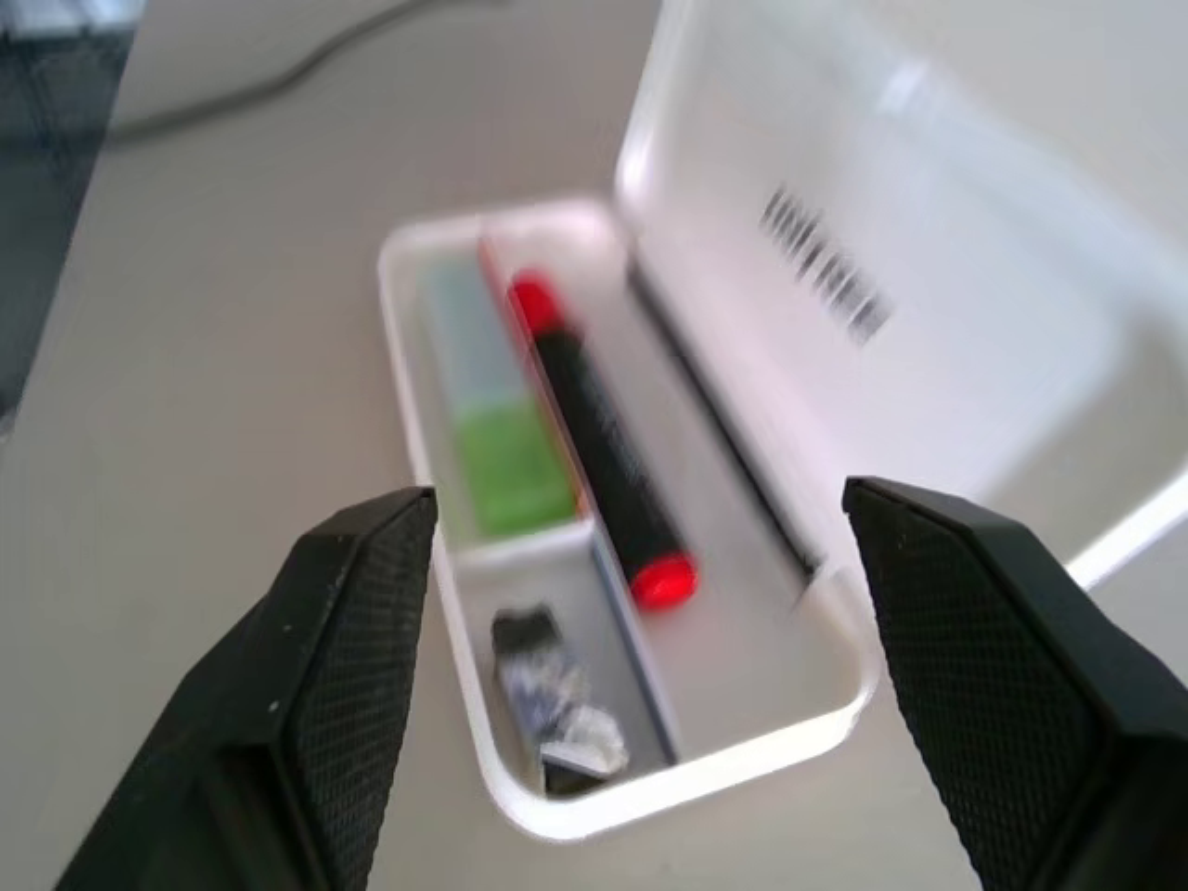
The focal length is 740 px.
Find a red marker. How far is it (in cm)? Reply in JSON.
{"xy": [650, 548], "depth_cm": 17.3}
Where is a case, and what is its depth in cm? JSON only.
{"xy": [836, 277], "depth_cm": 17.1}
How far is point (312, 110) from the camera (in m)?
0.34
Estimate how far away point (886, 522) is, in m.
0.09
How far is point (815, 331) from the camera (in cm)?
18.0
